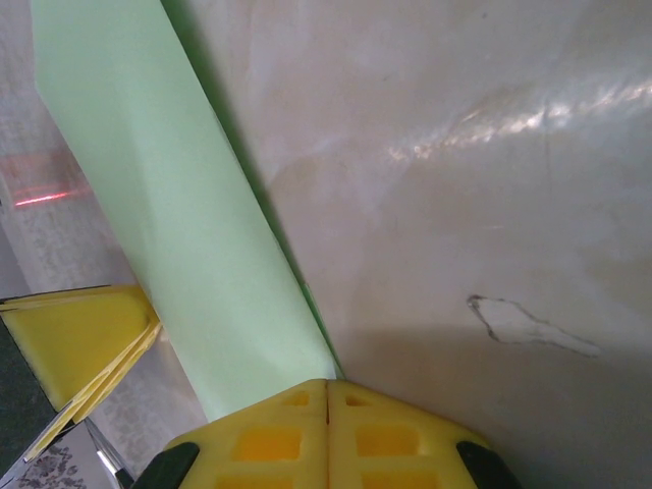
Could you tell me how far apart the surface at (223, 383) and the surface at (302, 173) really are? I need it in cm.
9.1 centimeters
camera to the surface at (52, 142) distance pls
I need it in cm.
20.2 centimeters
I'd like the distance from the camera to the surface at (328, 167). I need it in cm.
7.1 centimeters
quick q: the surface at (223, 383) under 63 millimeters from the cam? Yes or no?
No
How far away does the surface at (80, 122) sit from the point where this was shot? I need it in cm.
14.8 centimeters
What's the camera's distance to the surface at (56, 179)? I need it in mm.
222 millimeters
